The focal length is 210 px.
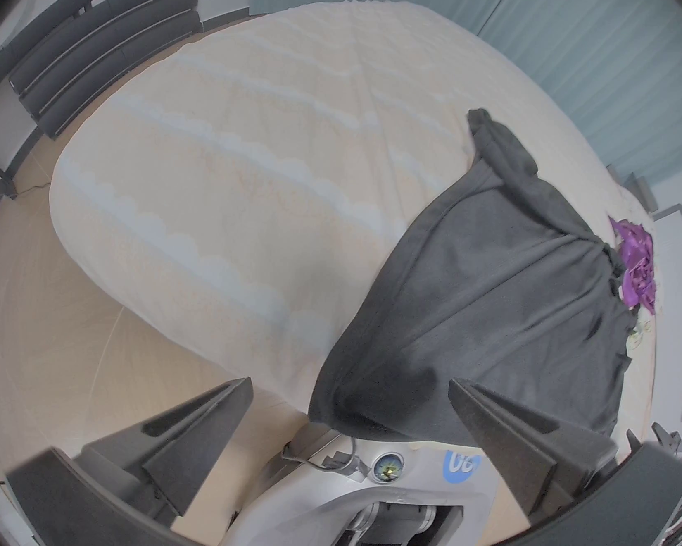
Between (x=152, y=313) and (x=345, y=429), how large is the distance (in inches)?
4.95

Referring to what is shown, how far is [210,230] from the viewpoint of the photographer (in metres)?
0.11

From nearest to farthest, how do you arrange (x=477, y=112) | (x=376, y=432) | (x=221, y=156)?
(x=376, y=432) < (x=221, y=156) < (x=477, y=112)

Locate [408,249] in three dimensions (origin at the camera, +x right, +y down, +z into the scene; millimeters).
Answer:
(41, -14, 127)

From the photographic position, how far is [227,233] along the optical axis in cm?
11.0

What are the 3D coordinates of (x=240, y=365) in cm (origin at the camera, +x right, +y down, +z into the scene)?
(-5.7, 5.2, 10.9)

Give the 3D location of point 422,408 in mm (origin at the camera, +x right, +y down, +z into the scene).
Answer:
(48, 80, 109)

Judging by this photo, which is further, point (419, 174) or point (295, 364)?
point (419, 174)

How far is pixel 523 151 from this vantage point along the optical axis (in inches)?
6.82

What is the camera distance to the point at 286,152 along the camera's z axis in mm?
131

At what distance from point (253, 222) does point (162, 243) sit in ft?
0.18

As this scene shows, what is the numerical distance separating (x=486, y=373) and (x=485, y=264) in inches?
3.11

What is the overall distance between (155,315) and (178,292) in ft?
0.07

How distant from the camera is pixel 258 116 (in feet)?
0.44

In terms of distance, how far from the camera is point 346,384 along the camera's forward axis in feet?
0.36

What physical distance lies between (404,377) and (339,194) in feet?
0.39

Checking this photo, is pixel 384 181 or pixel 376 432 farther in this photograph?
pixel 384 181

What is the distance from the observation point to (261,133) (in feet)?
0.43

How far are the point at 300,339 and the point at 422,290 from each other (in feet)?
0.25

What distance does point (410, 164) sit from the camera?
15.3 centimetres

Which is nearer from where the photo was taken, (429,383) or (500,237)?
(429,383)

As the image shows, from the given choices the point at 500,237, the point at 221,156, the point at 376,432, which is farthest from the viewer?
the point at 500,237

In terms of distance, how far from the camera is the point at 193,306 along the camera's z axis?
4.05 inches
